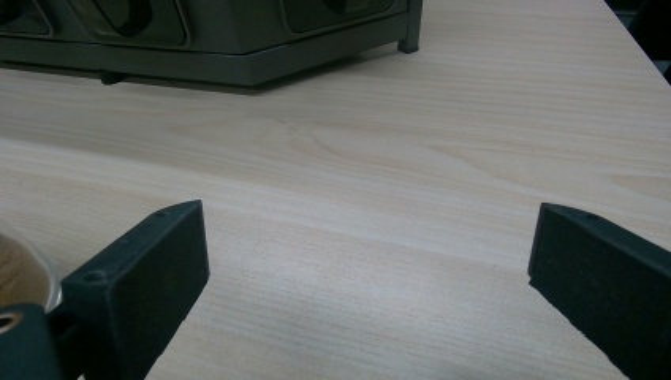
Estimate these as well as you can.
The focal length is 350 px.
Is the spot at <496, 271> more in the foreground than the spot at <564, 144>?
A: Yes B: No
A

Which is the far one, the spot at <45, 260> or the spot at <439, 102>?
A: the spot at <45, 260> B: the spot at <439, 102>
B

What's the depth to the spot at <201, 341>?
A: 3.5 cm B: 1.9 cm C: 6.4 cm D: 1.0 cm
C

